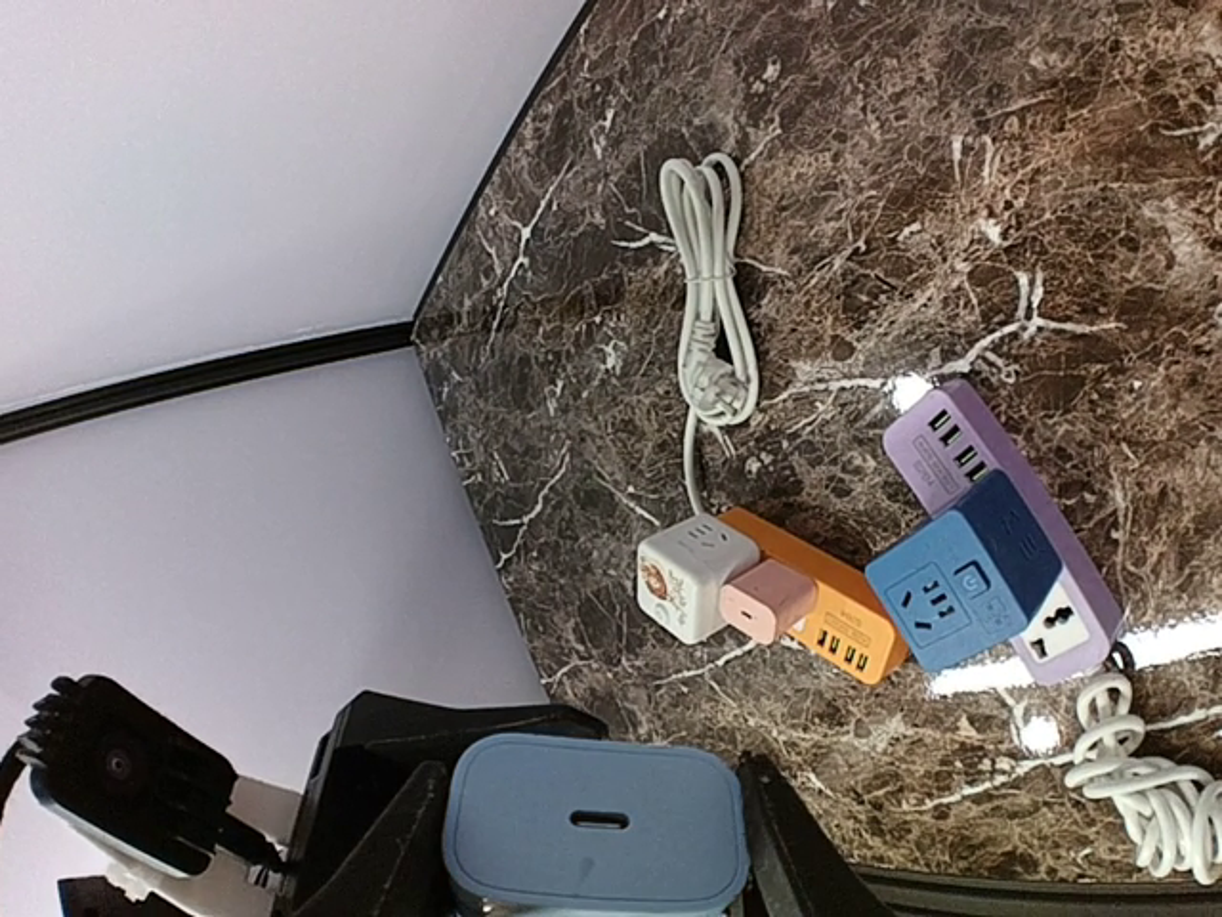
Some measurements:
**Question:** Of the plug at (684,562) and the blue cube socket, how many sit further left in the photo than the blue cube socket: one or none?
**Answer:** one

**Question:** Listing the blue cube socket and the plug by position from left to right, someone accidentally reversed the order. Which ended up first, the blue cube socket or the plug?
**Answer:** the blue cube socket

